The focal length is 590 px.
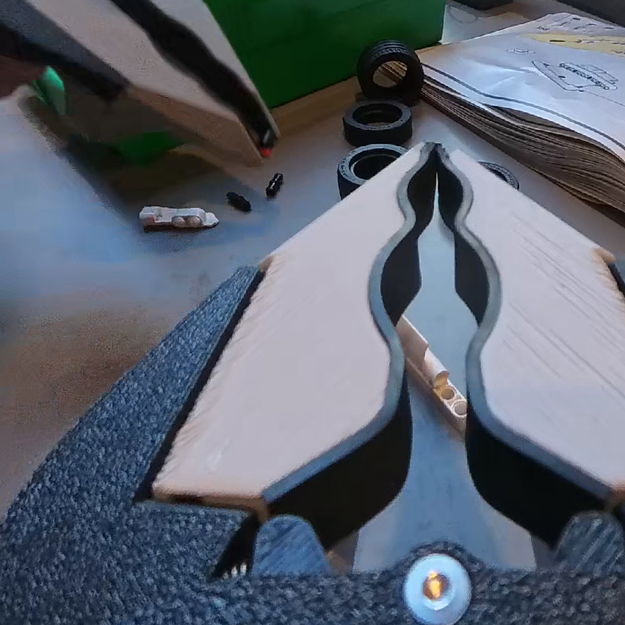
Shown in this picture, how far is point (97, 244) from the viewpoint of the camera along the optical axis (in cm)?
32.6

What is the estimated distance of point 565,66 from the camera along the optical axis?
13.47 inches

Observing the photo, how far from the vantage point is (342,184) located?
0.998 ft

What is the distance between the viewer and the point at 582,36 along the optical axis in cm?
38.8

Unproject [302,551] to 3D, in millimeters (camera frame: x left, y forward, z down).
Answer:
(0, 64, 22)

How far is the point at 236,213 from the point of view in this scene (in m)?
0.33

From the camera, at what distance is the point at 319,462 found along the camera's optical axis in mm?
71

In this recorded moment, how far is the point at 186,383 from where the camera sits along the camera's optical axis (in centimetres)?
8.4

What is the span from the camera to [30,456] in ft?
0.80

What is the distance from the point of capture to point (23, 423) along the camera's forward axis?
10.06 inches
